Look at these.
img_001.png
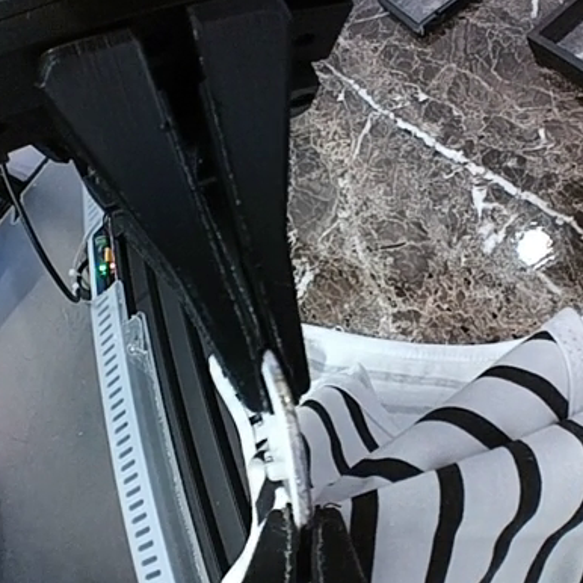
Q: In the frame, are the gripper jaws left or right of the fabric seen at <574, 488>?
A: Left.
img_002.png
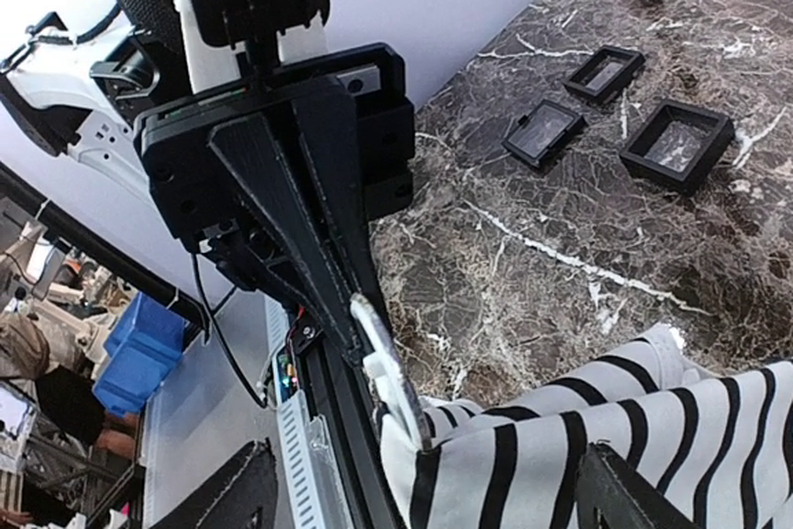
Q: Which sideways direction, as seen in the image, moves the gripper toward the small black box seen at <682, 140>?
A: Right.
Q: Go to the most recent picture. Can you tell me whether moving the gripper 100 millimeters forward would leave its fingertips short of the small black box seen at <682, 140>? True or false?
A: True.
